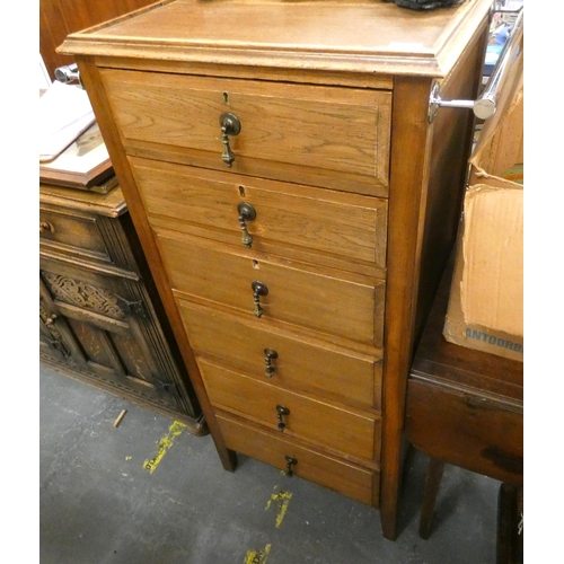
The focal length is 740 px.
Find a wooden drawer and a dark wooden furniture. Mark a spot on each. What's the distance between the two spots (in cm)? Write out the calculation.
Wooden drawer: pixel (265, 128), depth: about 118.2 cm
Dark wooden furniture: pixel (466, 415), depth: about 144.5 cm
Gap in the image plane: about 63.7 cm
Depth gap = 144.5 - 118.2 = 26.3 cm
Distance = sqrt(gap in the image plane^2 + depth gap^2) = sqrt(63.7^2 + 26.3^2) = 68.9 cm
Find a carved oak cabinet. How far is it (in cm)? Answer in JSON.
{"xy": [105, 306], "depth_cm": 198.6}
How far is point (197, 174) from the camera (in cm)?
131.5
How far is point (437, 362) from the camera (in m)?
1.478
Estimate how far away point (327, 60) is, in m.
1.091
